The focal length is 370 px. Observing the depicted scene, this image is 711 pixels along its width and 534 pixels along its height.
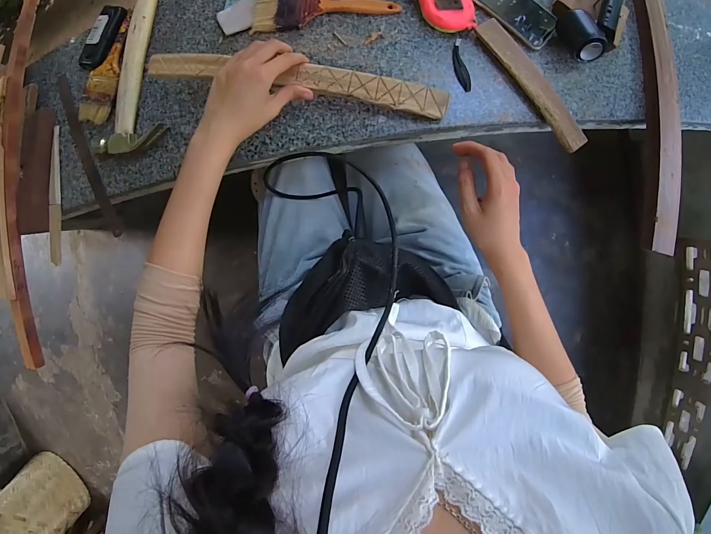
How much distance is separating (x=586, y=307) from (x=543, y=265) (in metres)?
0.233

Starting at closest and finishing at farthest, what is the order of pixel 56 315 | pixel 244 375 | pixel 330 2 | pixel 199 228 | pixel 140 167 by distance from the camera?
pixel 244 375 < pixel 199 228 < pixel 330 2 < pixel 140 167 < pixel 56 315

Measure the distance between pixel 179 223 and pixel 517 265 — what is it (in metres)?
0.347

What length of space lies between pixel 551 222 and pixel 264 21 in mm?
956

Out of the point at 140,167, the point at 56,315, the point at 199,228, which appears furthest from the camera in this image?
the point at 56,315

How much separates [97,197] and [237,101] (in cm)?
27.8

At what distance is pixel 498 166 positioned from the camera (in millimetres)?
355

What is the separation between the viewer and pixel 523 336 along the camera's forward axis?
370 mm

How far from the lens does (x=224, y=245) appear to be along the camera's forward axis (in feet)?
3.182

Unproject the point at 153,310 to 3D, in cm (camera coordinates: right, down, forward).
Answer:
(-18.5, 4.2, 30.5)

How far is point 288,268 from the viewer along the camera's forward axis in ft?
1.646

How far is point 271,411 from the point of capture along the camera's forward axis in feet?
0.697

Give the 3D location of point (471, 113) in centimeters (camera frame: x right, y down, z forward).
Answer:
(14.1, -18.4, 40.7)

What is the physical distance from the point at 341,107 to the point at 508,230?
9.31 inches

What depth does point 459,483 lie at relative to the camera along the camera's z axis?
0.572 ft

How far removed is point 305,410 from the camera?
223 mm

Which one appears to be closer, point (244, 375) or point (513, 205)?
point (244, 375)

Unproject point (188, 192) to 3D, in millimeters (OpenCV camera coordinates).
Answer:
(-161, -70, 327)

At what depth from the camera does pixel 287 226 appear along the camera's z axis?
1.697 feet

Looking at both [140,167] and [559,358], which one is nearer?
[559,358]

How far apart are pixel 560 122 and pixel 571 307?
32.94 inches

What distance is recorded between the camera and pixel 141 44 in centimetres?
37.2

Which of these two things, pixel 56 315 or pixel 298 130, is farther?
pixel 56 315
